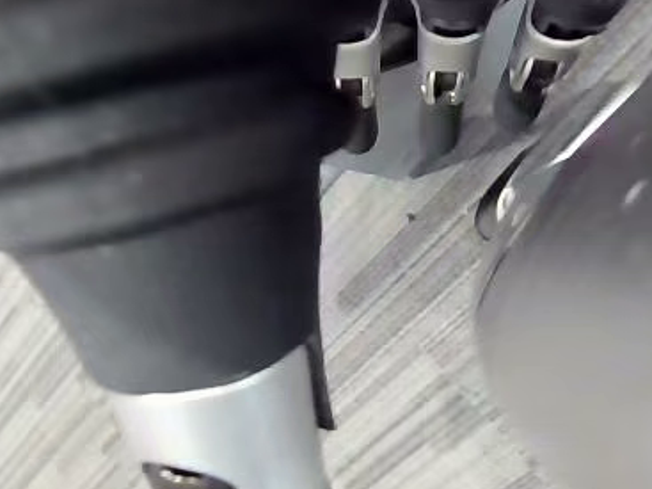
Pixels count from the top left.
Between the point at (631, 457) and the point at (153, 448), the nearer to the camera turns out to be the point at (153, 448).
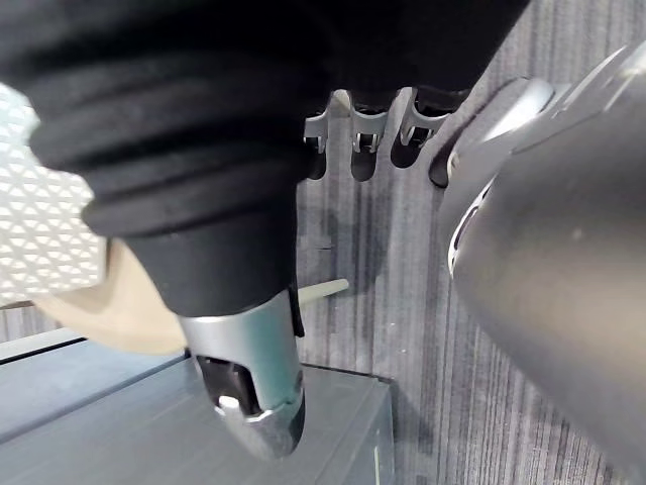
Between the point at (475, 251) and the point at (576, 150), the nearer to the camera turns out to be the point at (576, 150).
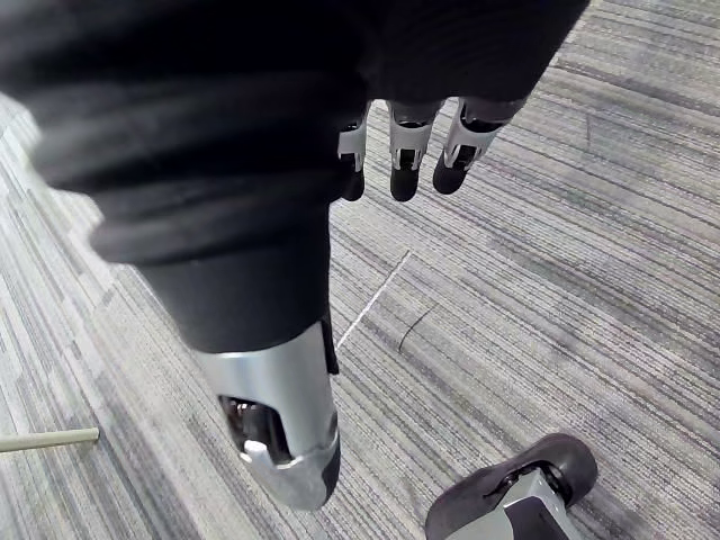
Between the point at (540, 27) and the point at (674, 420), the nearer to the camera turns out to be the point at (540, 27).
